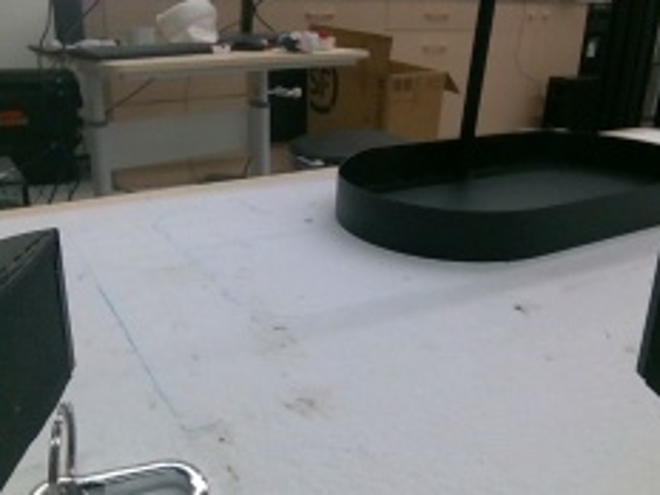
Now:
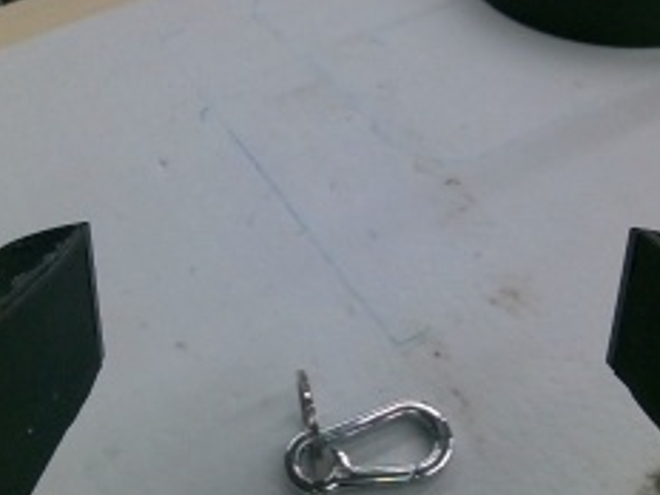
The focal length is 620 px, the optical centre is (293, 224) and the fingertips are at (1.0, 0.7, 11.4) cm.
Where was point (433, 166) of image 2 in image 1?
[267, 318]
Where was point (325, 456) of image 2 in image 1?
out of view
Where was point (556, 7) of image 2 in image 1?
[395, 226]
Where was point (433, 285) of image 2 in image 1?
[236, 392]
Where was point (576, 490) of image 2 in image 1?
out of view
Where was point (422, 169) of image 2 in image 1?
[256, 319]
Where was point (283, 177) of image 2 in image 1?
[131, 317]
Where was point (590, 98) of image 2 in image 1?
[415, 287]
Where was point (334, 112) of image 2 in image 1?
[194, 282]
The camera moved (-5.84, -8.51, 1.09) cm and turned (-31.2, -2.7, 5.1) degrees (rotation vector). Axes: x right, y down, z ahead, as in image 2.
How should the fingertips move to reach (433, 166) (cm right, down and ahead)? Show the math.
Same point in image 1: (267, 318)
Lens distortion: small
With the camera's turn undone = (267, 318) rotated by (31.2, 2.7, -5.1) degrees = (289, -33)
Disparity in y = -33 - 166 = -199 px
Pixels from centre = -33 - 224 = -257 px
Depth = (focal length × move down - pixels from centre × move ahead) / disparity = (620 × (-8.51) - (-257) × 1.09) / (-199) = (-5276.2 - (-280.13)) / (-199) = -4996.07 / (-199) = 25.1 cm
Right of the camera = (x - centre x) × depth / focal length = (433 - 293) × 25.1 / 620 = 5.7 cm
Down from the camera = (y - centre y) × depth / focal length = (166 - 224) × 25.1 / 620 = -2.3 cm
From the fingertips = (right, down, depth) - fingertips = (5.7, -2.3, 25.1) - (1.0, 0.7, 11.4) = (4.7, -3.0, 13.7) cm
Between the fingers? no
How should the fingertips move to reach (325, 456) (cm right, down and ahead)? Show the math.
Same point in image 1: out of view, so can't triangulate
Estimated depth ≈ 18.0 cm
Right of the camera = (x - centre x) × depth / focal length = (325 - 293) × 18.0 / 620 = 0.9 cm
Down from the camera = (y - centre y) × depth / focal length = (456 - 224) × 18.0 / 620 = 6.7 cm
From the fingertips = (right, down, depth) - fingertips = (0.9, 6.7, 18.0) - (1.0, 0.7, 11.4) = (-0.1, 6.0, 6.6) cm
Between the fingers? no
